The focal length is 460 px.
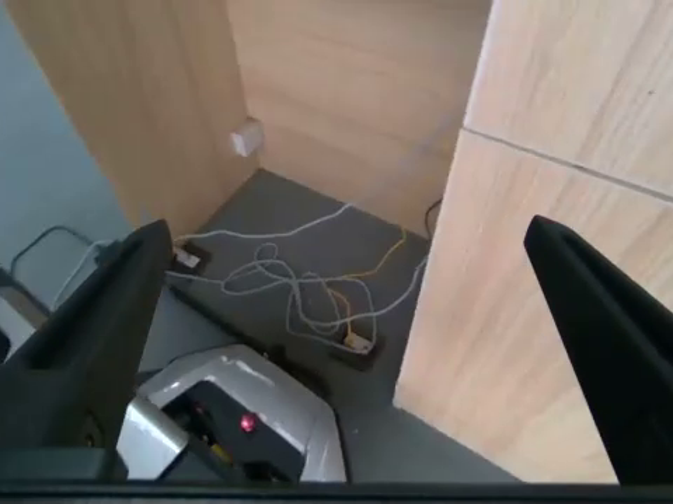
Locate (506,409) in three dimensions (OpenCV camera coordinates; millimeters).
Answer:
(275, 256, 758)

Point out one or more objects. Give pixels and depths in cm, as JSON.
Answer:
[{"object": "cabinet", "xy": [600, 210], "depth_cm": 36.2}]

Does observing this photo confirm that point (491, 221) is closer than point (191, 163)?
Yes

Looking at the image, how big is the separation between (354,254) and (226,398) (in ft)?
1.96

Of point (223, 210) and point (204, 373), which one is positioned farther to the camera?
point (223, 210)

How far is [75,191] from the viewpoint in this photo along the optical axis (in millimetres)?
1435

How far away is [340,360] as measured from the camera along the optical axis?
123.2cm

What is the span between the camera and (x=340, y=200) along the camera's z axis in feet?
4.95

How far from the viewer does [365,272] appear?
1356 millimetres

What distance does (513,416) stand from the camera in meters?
0.76

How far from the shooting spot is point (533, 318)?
0.52m

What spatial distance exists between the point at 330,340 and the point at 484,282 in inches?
31.29

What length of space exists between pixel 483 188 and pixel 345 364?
89.7 centimetres

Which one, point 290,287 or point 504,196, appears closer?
point 504,196

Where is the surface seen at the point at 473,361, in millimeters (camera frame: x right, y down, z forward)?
(200, 162, 686)

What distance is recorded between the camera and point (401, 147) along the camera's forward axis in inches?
46.69

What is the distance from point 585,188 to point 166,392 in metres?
0.86

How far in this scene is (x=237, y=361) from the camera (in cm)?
97.9
